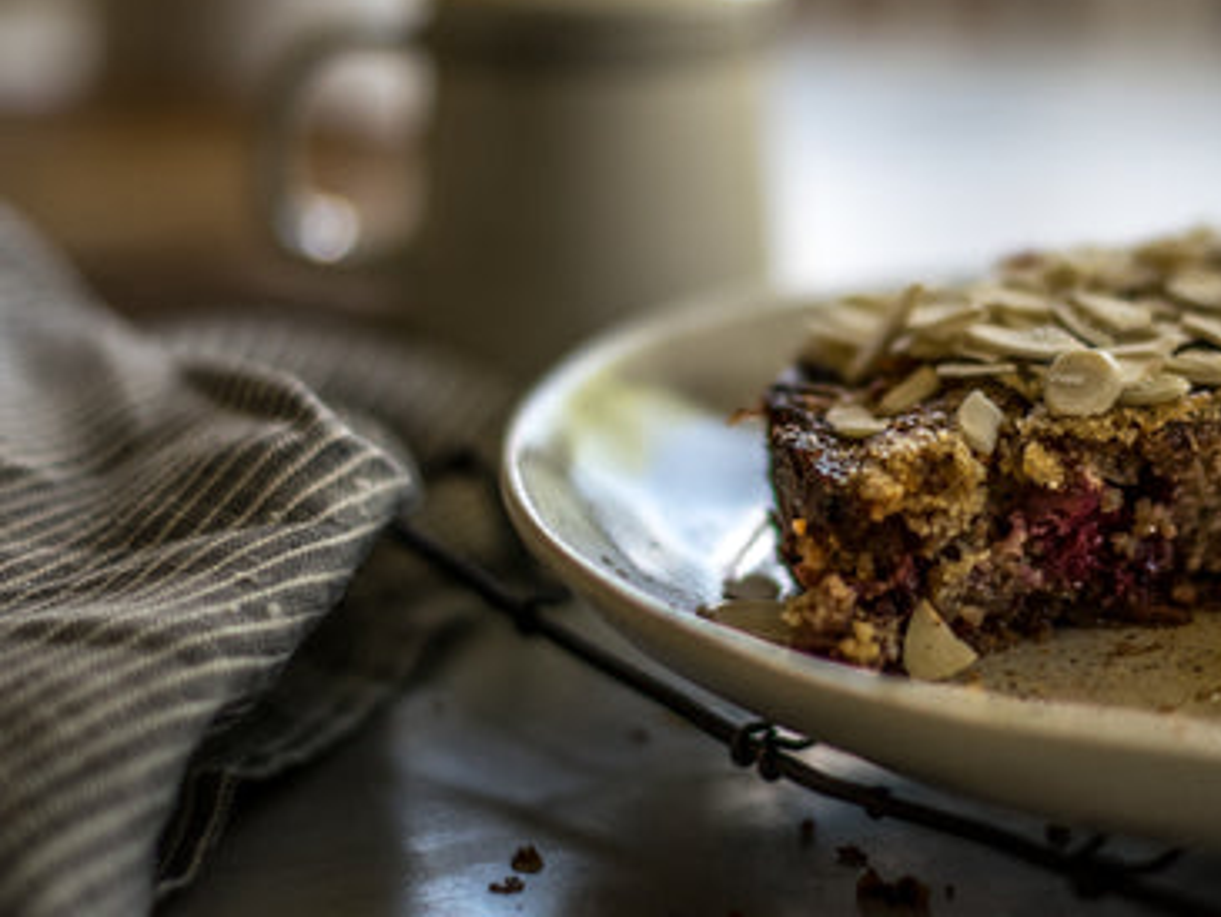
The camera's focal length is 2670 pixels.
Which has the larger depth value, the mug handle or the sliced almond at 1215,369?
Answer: The mug handle
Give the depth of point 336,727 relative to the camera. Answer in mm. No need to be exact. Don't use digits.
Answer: Four hundred thirty-six millimetres
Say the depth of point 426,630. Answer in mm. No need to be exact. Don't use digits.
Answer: Four hundred sixty-four millimetres
